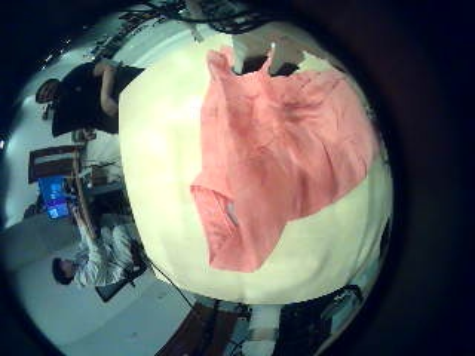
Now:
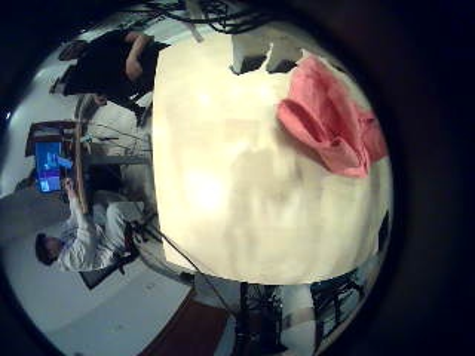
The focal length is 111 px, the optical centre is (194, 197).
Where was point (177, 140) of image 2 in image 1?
[142, 196]
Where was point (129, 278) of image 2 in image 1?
[141, 289]
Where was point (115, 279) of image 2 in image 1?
[127, 291]
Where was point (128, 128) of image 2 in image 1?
hidden
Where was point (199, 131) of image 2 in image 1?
[153, 191]
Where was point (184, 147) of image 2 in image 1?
[147, 203]
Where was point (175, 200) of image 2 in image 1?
[151, 240]
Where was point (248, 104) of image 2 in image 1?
[183, 165]
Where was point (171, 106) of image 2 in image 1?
[133, 165]
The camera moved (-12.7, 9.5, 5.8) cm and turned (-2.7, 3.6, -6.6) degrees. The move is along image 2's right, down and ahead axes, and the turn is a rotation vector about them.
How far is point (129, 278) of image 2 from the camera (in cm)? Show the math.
Same point in image 1: (141, 289)
Lens distortion: too large to triangulate
Estimated depth ≈ 136.4 cm
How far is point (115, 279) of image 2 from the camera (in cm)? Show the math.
Same point in image 1: (127, 291)
Lens distortion: too large to triangulate
Estimated depth ≈ 125.3 cm
